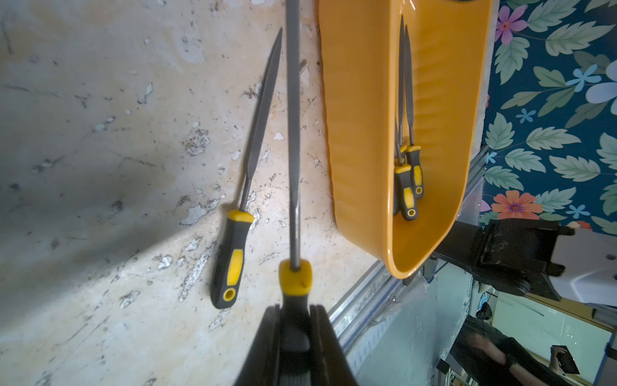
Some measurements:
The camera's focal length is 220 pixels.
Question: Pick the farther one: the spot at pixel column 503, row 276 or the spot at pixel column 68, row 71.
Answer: spot at pixel column 503, row 276

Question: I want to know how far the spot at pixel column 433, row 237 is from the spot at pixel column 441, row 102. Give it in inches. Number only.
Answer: 5.3

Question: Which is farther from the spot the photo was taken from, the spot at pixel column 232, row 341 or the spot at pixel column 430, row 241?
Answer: spot at pixel column 430, row 241

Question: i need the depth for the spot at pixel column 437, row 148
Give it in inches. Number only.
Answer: 9.7

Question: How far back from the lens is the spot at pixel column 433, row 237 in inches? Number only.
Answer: 8.8

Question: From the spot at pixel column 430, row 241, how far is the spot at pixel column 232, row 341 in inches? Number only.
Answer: 7.9

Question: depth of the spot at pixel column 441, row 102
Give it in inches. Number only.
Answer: 9.1

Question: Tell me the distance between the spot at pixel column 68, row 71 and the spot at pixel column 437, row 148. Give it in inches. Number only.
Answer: 11.7

